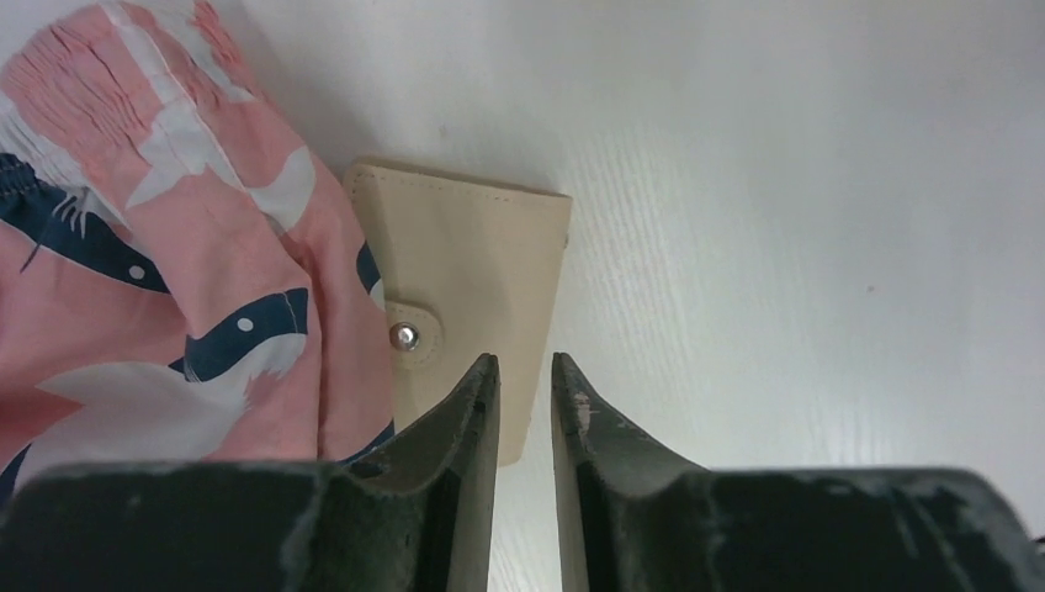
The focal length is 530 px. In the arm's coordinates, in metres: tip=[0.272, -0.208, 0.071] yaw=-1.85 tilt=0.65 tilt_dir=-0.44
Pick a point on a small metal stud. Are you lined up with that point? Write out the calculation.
Small metal stud: pixel (404, 333)
Going straight down, the gripper lands at: (509, 315)
Gap right in the picture ≈ -0.037 m
Gap up in the picture ≈ -0.002 m
Picture right, in the arm's axes = (cos(yaw), sin(yaw)) = (cos(-1.85), sin(-1.85)) = (-0.276, -0.961)
Picture up, in the arm's axes = (-sin(yaw), cos(yaw)) = (0.961, -0.276)
Move = gap right × picture right + gap up × picture up = -0.037 × (-0.276, -0.961) + (-0.002) × (0.961, -0.276) = (0.008, 0.036) m
Goal = tip + move = (0.272, -0.208) + (0.008, 0.036) = (0.280, -0.172) m
Distance to move = √(0.008² + 0.036²) = 0.037 m
Lined up (within 0.02 m)? 0.037 ≥ 0.02, so no
